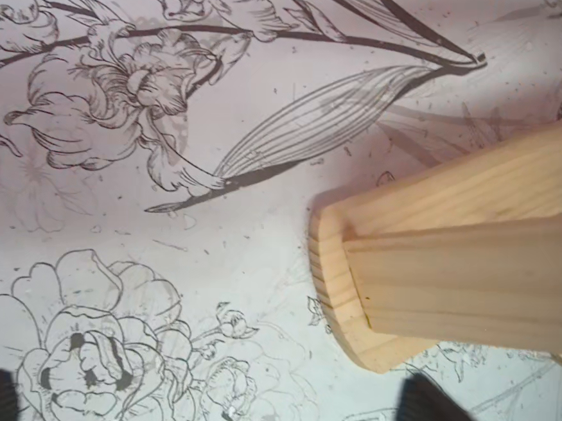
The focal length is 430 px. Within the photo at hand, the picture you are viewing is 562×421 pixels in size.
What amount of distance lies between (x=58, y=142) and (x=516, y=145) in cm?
29.5

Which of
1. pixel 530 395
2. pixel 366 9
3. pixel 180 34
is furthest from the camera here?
pixel 530 395

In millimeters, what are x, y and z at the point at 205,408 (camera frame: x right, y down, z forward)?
(-39, 91, 225)

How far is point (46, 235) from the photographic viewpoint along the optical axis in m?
0.197

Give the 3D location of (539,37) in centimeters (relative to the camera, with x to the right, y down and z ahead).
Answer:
(20.5, -13.4, 37.4)

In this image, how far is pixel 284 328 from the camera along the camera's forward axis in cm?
24.9

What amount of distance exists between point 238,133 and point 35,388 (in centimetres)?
15.6

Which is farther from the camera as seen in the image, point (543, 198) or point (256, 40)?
point (543, 198)

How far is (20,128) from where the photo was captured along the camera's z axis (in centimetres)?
19.4

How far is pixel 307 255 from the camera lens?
260 millimetres

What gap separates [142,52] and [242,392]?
179 mm

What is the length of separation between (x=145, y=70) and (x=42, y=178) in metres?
0.078

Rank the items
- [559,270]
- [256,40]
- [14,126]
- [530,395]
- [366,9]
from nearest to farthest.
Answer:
[559,270]
[14,126]
[256,40]
[366,9]
[530,395]

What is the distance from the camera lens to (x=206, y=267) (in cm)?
23.2

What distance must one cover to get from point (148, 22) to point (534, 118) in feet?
0.972

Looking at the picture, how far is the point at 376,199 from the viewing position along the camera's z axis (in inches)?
10.58

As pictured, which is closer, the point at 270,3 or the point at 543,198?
the point at 270,3

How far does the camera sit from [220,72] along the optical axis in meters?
0.246

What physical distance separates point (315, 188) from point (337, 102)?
5.6 cm

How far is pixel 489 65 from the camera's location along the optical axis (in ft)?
1.130

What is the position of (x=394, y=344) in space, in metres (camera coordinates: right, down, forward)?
(0.060, 0.067, 0.264)

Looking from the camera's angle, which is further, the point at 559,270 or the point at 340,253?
the point at 340,253

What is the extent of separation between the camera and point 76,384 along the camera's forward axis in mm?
199
